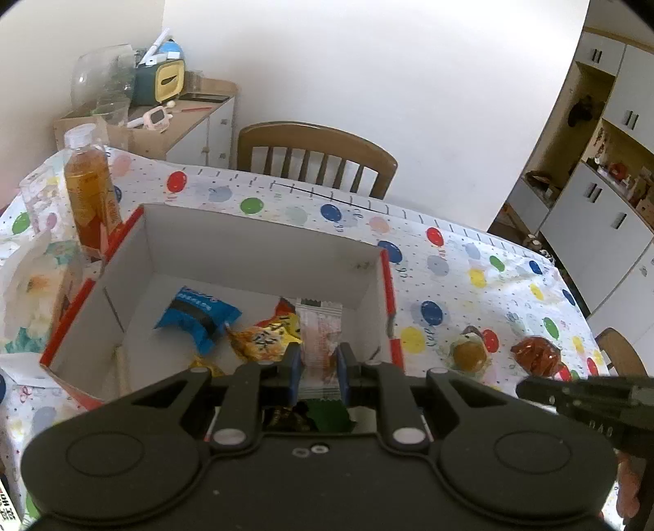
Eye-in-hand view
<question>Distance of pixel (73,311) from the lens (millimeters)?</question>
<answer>approx. 183 mm</answer>
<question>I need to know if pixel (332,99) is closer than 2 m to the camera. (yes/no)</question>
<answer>yes</answer>
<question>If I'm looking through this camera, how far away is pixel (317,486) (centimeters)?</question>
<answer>approx. 4.7 cm</answer>
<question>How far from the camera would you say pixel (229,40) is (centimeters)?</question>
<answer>approx. 80.2 cm</answer>
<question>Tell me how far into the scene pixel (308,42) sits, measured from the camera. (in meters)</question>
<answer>approx. 0.823 m</answer>
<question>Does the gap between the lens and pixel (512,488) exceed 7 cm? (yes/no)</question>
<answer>no</answer>
